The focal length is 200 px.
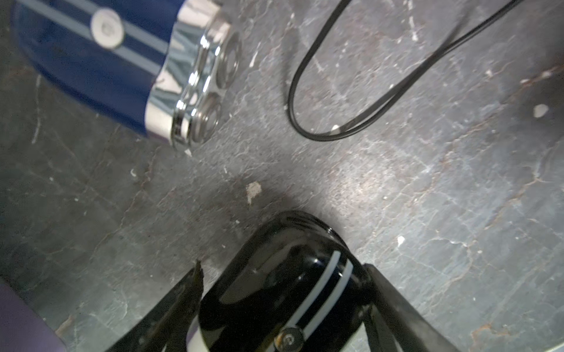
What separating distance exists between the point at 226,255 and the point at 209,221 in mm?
21

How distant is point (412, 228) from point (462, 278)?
0.161 feet

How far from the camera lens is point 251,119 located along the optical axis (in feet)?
0.326

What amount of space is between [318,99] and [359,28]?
0.118 feet

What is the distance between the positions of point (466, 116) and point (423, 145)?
0.086 feet

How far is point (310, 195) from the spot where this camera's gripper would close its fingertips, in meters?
0.042

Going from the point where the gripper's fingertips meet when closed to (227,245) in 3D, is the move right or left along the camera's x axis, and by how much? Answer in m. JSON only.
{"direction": "left", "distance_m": 0.030}

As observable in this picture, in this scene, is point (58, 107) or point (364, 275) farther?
point (58, 107)

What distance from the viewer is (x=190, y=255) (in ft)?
0.365

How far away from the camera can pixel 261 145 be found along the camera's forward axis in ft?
0.334

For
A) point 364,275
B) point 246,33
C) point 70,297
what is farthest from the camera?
point 70,297

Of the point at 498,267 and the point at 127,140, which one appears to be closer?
the point at 127,140

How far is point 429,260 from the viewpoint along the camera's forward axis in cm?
11.9

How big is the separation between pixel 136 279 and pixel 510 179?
220mm

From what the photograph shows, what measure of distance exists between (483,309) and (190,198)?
0.638ft

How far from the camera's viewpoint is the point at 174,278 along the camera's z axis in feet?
0.371

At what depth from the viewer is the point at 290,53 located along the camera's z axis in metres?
0.095

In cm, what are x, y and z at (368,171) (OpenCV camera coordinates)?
(4.7, 0.2, 10.7)

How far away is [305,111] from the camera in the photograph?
3.94 inches

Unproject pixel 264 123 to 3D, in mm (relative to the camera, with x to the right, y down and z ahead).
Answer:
(-8, -21, 100)

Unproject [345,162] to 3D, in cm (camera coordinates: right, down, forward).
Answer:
(3.5, -0.3, 10.5)

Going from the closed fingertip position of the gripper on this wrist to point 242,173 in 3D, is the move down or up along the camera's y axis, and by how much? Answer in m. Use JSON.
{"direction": "up", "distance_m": 0.048}

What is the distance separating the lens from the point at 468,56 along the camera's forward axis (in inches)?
3.89

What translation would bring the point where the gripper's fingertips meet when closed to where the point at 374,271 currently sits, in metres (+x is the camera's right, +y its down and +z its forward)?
(0.041, -0.008, -0.009)

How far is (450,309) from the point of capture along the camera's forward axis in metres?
0.126

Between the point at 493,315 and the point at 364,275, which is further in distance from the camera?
the point at 493,315

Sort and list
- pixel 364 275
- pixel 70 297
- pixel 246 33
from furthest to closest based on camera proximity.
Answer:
pixel 70 297 → pixel 246 33 → pixel 364 275
